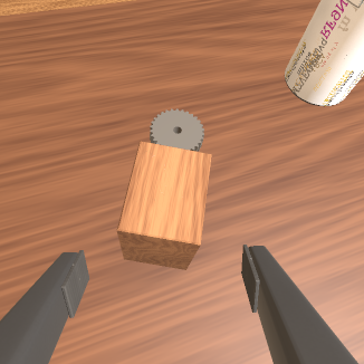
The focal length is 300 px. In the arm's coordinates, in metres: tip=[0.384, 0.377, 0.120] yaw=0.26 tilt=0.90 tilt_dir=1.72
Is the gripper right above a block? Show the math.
Block: pixel (164, 206)
Where the gripper would land, going straight down: (157, 291)
Offset right in the picture ≈ 0.002 m
Offset up in the picture ≈ 0.037 m
Picture right, in the arm's axes = (cos(yaw), sin(yaw)) = (cos(0.26), sin(0.26)) = (0.966, 0.257)
Picture up, in the arm's axes = (-sin(yaw), cos(yaw)) = (-0.257, 0.966)
Move = offset right × picture right + offset up × picture up = 0.002 × (0.966, 0.257) + 0.037 × (-0.257, 0.966) = (-0.008, 0.036) m
New position = tip + move = (0.384, 0.377) + (-0.008, 0.036) = (0.376, 0.413) m
Distance to move = √((-0.008)² + 0.036²) = 0.037 m
Lined up (within 0.02 m)? 0.037 ≥ 0.02, so no
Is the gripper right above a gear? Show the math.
Gear: pixel (179, 126)
Where the gripper would land, going straight down: (157, 291)
Offset right in the picture ≈ 0.017 m
Offset up in the picture ≈ 0.134 m
Picture right, in the arm's axes = (cos(yaw), sin(yaw)) = (cos(0.26), sin(0.26)) = (0.966, 0.257)
Picture up, in the arm's axes = (-sin(yaw), cos(yaw)) = (-0.257, 0.966)
Move = offset right × picture right + offset up × picture up = 0.017 × (0.966, 0.257) + 0.134 × (-0.257, 0.966) = (-0.018, 0.134) m
New position = tip + move = (0.384, 0.377) + (-0.018, 0.134) = (0.366, 0.511) m
Distance to move = √((-0.018)² + 0.134²) = 0.135 m
Lined up (within 0.02 m)? 0.135 ≥ 0.02, so no
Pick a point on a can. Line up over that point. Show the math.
Can: pixel (343, 46)
Where the gripper would land, going straight down: (157, 291)
Offset right in the picture ≈ 0.144 m
Offset up in the picture ≈ 0.178 m
Picture right, in the arm's axes = (cos(yaw), sin(yaw)) = (cos(0.26), sin(0.26)) = (0.966, 0.257)
Picture up, in the arm's axes = (-sin(yaw), cos(yaw)) = (-0.257, 0.966)
Move = offset right × picture right + offset up × picture up = 0.144 × (0.966, 0.257) + 0.178 × (-0.257, 0.966) = (0.093, 0.209) m
New position = tip + move = (0.384, 0.377) + (0.093, 0.209) = (0.477, 0.586) m
Distance to move = √(0.093² + 0.209²) = 0.229 m
Lined up before moving (within 0.02 m)? 0.229 ≥ 0.02, so no
